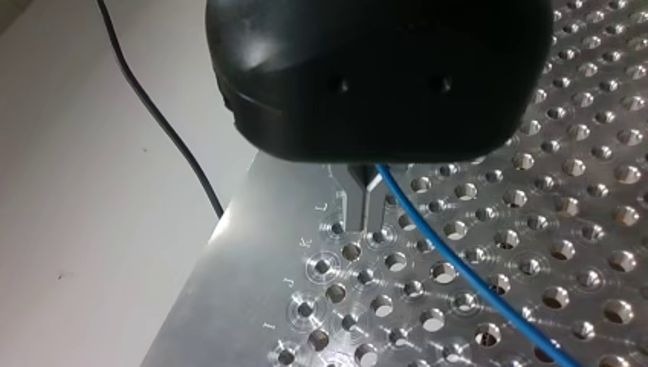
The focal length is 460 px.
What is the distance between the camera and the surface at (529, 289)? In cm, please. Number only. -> 18
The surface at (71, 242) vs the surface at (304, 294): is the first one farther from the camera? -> yes
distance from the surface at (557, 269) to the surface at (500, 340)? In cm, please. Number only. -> 4
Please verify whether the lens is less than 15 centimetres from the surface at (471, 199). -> no
